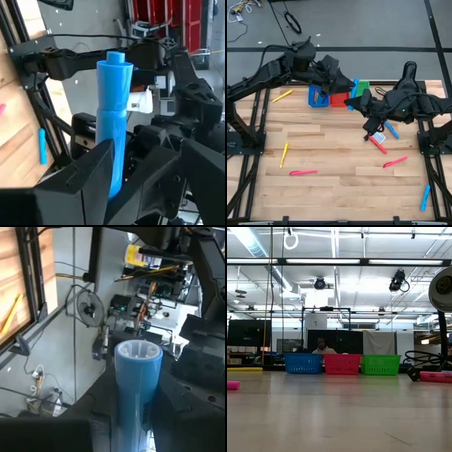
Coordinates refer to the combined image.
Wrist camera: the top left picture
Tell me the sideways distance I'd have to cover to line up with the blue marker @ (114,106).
left 1.8 cm

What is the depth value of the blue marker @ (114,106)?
10.4 cm

